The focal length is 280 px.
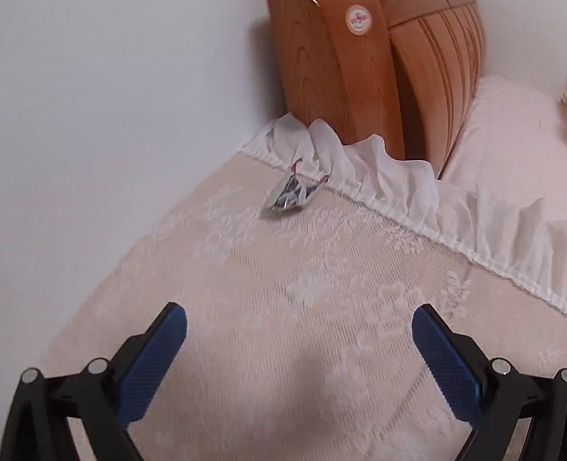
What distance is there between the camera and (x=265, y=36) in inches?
10.91

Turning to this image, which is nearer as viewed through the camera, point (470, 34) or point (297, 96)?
point (297, 96)

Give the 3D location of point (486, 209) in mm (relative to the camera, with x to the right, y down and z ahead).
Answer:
(196, -21, 219)

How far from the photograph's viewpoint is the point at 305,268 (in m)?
0.231

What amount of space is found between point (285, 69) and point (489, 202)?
0.266m

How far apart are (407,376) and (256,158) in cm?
28.2

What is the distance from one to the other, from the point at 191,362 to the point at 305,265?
0.125 meters

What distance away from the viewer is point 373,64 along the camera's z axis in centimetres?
27.7

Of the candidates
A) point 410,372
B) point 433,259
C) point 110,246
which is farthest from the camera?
point 110,246

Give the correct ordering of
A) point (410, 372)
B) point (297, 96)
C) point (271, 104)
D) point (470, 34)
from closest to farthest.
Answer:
point (410, 372) → point (297, 96) → point (271, 104) → point (470, 34)

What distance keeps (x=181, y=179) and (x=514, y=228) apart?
0.346 metres

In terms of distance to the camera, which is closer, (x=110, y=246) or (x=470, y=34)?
(x=110, y=246)

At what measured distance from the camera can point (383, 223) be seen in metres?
0.243

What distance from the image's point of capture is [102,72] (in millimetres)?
171

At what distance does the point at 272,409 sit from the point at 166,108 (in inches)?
10.75

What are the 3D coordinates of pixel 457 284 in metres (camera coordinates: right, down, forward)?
(0.139, 0.043, 0.192)

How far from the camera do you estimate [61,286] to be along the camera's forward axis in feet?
0.696

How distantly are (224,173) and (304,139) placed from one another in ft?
0.341

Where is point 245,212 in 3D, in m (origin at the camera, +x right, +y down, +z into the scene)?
(-0.039, -0.018, 0.283)

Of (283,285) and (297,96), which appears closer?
(283,285)

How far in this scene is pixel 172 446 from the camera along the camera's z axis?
154mm

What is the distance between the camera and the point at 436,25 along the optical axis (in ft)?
1.255

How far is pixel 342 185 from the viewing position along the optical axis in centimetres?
27.7
